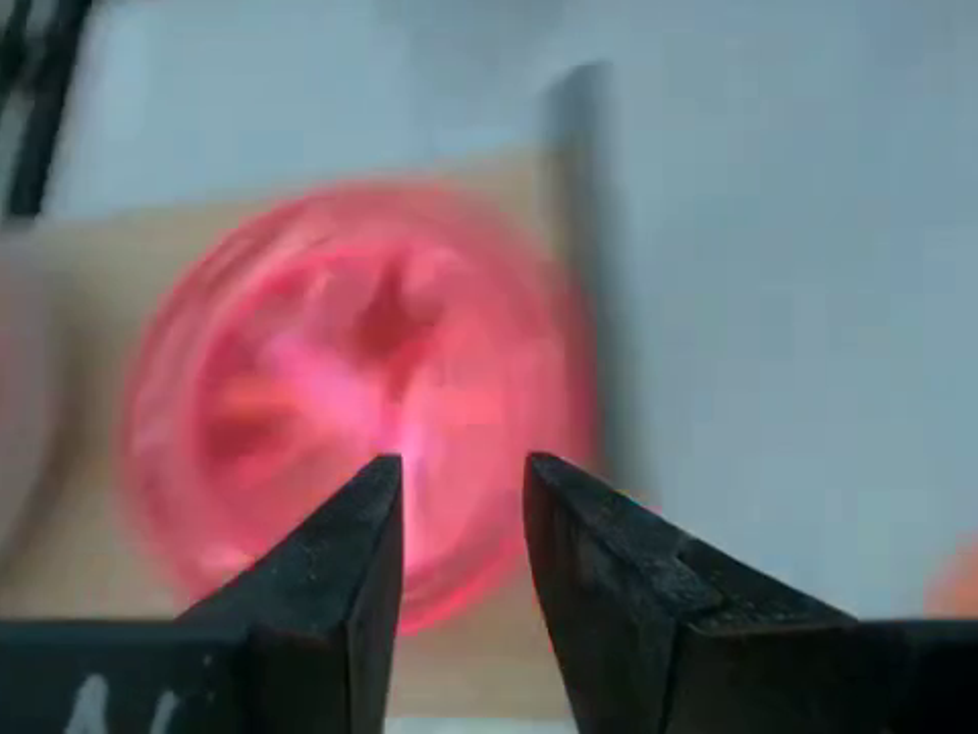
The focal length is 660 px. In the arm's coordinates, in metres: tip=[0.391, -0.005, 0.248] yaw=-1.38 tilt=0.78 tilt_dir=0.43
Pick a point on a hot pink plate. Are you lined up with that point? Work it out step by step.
Hot pink plate: pixel (341, 388)
Where the gripper would land, going straight down: (544, 602)
Offset right in the image ≈ -0.060 m
Offset up in the image ≈ 0.064 m
Image right, in the arm's axes = (cos(yaw), sin(yaw)) = (cos(-1.38), sin(-1.38)) = (0.190, -0.982)
Image up, in the arm's axes = (-sin(yaw), cos(yaw)) = (0.982, 0.190)
Move = offset right × image right + offset up × image up = -0.060 × (0.190, -0.982) + 0.064 × (0.982, 0.190) = (0.051, 0.071) m
New position = tip + move = (0.391, -0.005) + (0.051, 0.071) = (0.442, 0.066) m
Length of the move = √(0.051² + 0.071²) = 0.087 m
Lined up (within 0.02 m)? 0.087 ≥ 0.02, so no
